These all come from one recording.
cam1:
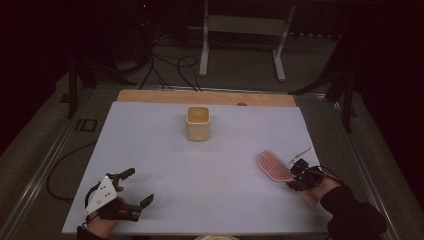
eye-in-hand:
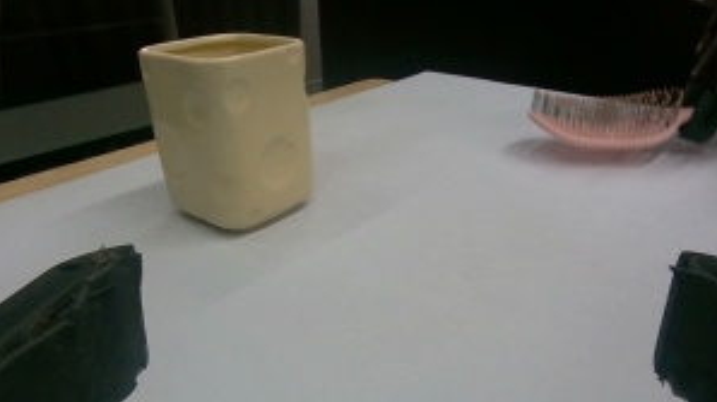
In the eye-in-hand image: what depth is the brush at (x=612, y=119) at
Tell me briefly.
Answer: 43.6 cm.
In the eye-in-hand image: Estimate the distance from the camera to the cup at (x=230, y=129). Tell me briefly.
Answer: 29.9 cm.
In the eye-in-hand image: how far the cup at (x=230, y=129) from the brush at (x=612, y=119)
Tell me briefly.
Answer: 32.1 cm
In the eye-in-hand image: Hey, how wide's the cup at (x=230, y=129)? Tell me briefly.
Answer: Roughly 9.6 cm.
